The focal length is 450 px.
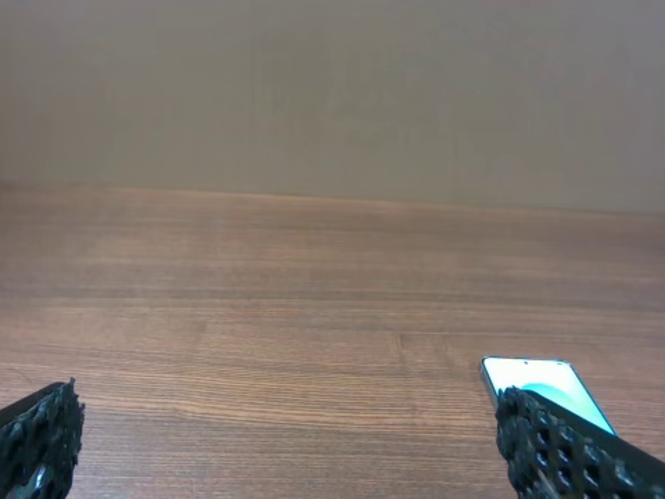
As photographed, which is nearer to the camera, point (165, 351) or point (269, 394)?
point (269, 394)

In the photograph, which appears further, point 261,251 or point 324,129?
point 324,129

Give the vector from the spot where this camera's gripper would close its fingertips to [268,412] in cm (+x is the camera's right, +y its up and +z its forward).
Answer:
(-3.6, -7.8, 21.0)

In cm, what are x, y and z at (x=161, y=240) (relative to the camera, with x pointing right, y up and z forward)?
(-19.4, 1.0, 49.6)

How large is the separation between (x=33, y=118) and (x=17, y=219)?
0.495 feet

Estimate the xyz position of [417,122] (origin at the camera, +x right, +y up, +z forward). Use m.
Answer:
(0.109, 0.165, 0.594)

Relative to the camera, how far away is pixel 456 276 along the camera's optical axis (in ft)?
1.57

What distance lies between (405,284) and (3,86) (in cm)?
56.2

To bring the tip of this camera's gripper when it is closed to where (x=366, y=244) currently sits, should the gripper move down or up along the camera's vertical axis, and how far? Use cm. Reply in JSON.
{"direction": "up", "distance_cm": 4.0}

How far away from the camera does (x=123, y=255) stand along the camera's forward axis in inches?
18.24

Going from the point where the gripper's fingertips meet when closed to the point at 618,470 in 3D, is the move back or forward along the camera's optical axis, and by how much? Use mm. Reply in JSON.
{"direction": "back", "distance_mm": 27}

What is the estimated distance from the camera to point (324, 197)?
2.076 ft

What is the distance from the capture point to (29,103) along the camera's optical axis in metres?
0.56

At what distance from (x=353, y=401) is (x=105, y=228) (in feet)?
1.20

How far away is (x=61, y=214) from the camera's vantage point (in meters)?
0.53

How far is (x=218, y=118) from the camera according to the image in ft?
1.90

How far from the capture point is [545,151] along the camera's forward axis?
2.039 feet

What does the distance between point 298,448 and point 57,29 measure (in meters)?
0.55

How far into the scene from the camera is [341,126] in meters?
0.59

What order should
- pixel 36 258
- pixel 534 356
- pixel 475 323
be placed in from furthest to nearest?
pixel 36 258, pixel 475 323, pixel 534 356

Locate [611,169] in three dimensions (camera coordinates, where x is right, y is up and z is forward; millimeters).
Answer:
(379, 109, 638)

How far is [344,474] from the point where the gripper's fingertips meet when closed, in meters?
0.20

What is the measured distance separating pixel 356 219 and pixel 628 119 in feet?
1.23

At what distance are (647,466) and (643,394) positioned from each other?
350mm

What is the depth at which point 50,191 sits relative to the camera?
0.59 metres

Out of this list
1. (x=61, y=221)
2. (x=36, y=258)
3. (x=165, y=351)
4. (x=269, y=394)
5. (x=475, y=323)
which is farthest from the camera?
(x=61, y=221)

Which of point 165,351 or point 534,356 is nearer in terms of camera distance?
point 165,351
